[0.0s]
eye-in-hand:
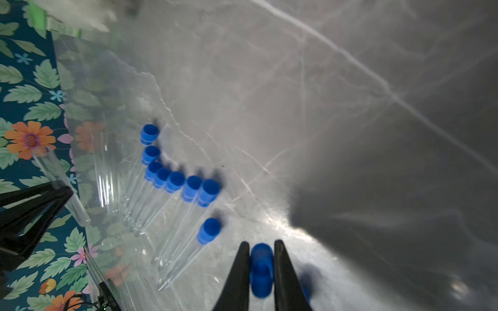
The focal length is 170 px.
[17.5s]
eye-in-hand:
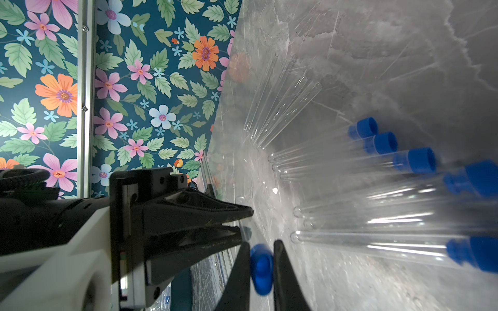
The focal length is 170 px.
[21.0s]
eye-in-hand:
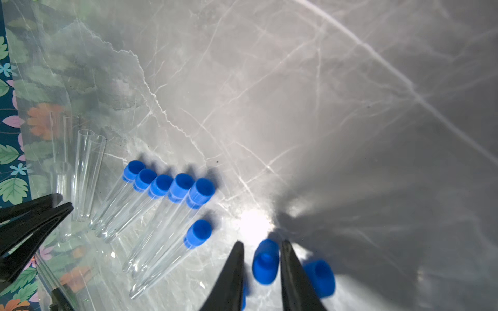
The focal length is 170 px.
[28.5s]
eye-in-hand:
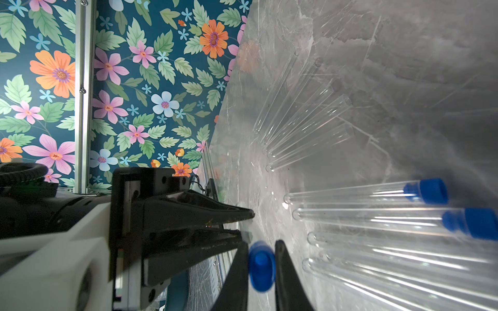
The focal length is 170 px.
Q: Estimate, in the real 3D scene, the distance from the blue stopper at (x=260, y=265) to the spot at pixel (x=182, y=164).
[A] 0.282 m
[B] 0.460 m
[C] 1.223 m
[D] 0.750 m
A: D
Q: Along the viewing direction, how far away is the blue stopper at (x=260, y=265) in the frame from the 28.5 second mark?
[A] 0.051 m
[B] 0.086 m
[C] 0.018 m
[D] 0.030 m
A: B
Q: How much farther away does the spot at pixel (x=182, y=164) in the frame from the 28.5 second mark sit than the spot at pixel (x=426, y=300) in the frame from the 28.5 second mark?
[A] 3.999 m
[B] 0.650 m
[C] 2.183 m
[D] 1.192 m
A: B
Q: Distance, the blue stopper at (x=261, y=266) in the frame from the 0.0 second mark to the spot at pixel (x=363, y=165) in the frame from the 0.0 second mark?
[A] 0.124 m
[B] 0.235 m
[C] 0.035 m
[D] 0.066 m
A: D
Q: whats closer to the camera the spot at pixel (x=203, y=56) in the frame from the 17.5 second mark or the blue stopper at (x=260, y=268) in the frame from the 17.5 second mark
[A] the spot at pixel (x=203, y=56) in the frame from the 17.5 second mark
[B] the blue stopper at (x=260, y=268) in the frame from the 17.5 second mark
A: B
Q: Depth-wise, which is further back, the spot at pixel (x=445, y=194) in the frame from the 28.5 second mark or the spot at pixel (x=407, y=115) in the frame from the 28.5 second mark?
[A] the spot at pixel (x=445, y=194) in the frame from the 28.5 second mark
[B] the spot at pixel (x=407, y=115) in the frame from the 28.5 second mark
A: B
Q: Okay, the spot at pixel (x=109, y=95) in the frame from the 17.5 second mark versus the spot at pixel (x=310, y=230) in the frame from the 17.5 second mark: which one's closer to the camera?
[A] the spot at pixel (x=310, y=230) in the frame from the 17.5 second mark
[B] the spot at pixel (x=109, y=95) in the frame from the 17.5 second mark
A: A
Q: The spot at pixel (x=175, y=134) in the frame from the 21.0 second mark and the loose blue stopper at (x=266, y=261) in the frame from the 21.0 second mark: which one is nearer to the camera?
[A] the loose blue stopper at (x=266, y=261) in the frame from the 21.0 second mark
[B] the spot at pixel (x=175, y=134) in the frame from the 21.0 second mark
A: A
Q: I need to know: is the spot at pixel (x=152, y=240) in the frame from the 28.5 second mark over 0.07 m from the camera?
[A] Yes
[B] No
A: A
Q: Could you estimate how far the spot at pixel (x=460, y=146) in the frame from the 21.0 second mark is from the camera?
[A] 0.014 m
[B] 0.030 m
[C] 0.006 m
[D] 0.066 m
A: D
